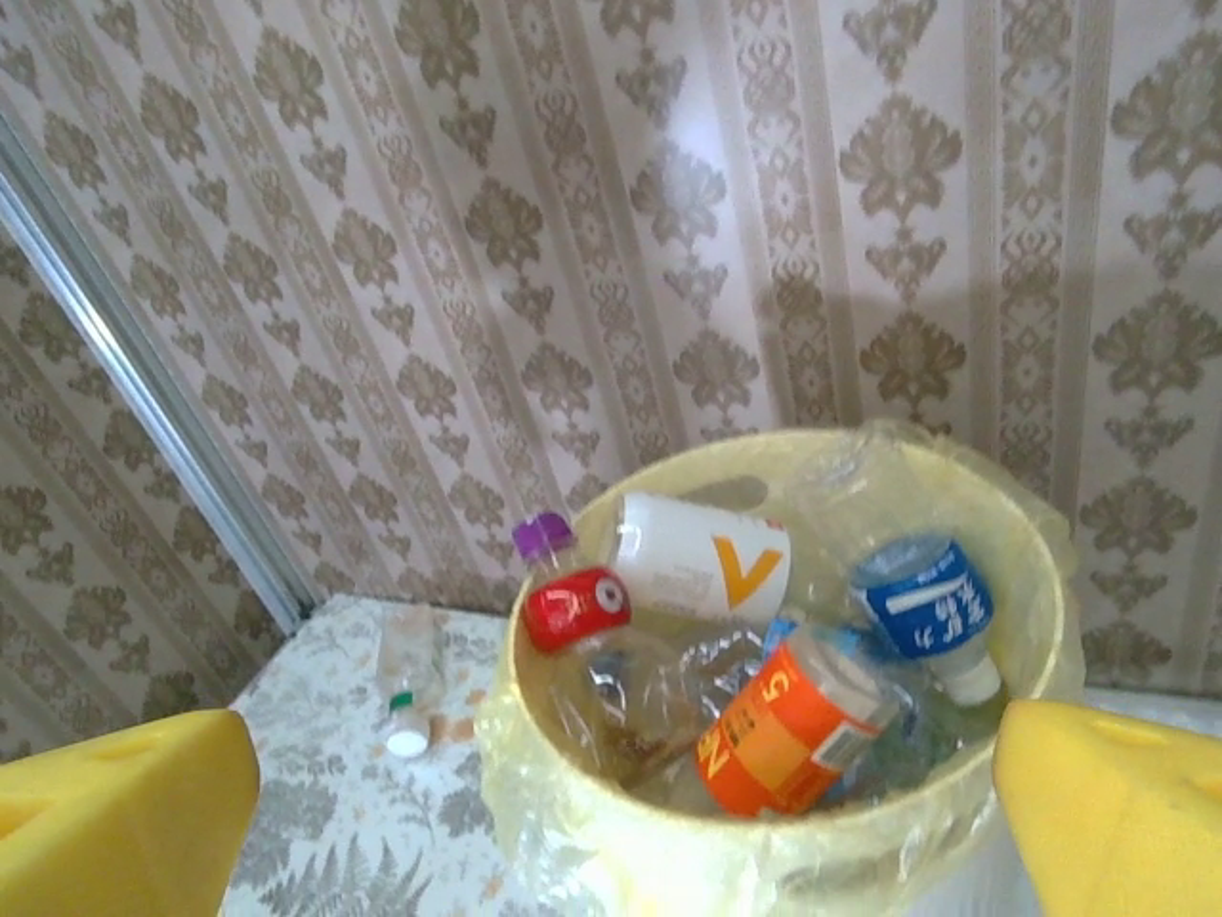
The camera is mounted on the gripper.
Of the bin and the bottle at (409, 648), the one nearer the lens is the bin.
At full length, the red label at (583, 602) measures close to 54 mm.
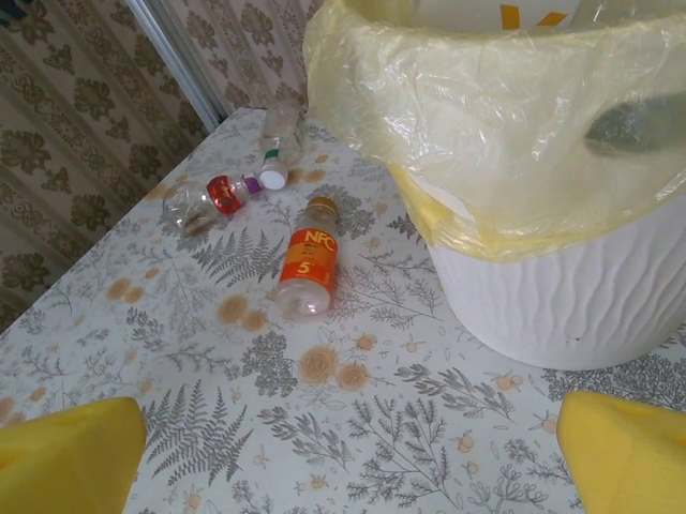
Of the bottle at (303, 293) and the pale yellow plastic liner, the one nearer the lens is the pale yellow plastic liner.
